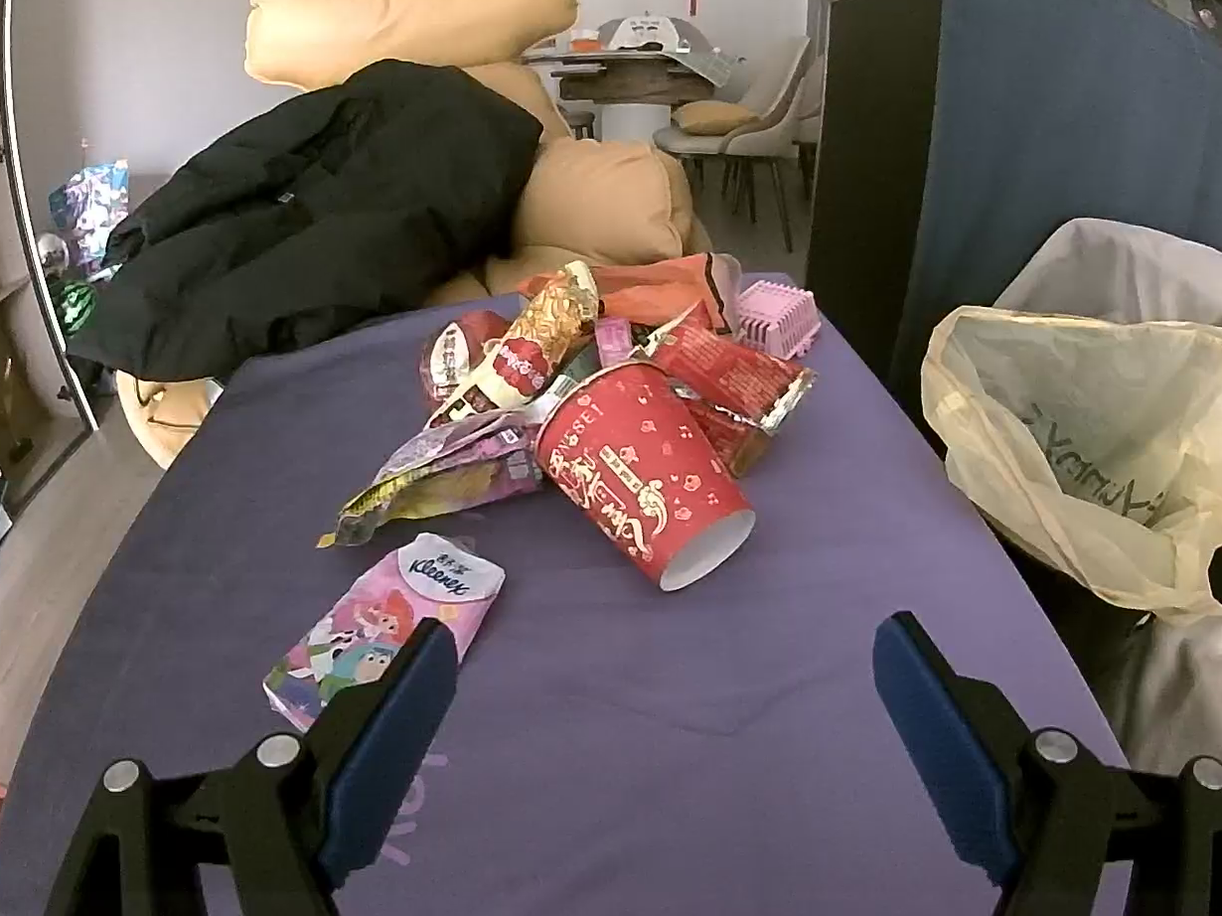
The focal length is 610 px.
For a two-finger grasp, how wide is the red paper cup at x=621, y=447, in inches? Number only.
2.3
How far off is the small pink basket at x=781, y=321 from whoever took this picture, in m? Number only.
0.412
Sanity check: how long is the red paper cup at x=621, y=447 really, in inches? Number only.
3.9
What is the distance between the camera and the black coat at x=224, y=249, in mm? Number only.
497
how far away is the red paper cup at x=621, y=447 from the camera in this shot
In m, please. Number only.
0.247
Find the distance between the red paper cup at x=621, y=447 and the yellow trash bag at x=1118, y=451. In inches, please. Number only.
14.7
